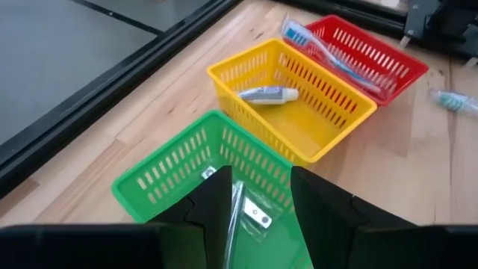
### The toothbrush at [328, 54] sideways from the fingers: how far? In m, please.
Right 0.097m

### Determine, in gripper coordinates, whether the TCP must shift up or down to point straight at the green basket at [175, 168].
Down

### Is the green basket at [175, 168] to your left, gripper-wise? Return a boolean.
True

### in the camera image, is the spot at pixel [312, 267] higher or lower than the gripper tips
Lower

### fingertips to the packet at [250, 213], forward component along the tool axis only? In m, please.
Around 0.087m

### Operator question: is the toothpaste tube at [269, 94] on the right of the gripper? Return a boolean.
True

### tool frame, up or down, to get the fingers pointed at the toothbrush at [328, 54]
Up

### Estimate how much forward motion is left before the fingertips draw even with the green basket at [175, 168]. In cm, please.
Around 10.1cm

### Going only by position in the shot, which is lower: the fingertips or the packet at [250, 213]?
The packet at [250, 213]

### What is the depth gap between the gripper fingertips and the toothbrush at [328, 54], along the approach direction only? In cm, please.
Around 22.0cm

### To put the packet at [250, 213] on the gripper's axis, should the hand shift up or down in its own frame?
Down

